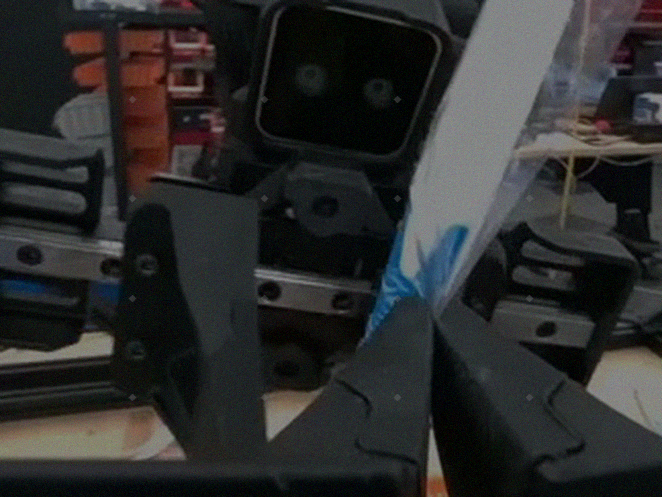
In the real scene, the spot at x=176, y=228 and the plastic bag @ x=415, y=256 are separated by 2.5in, point to point.
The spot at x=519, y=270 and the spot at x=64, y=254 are 4.8in apart.
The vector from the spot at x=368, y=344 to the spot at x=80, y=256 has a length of 4.3in.
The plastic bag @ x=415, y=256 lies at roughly 4.2in from the camera.
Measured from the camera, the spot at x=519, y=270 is 7.4in away.
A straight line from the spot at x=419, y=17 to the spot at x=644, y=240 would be 127.3in long.
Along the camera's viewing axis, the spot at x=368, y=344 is 3.4in out.
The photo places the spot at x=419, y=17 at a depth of 6.3in.
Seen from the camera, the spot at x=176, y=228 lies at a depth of 5.9in.
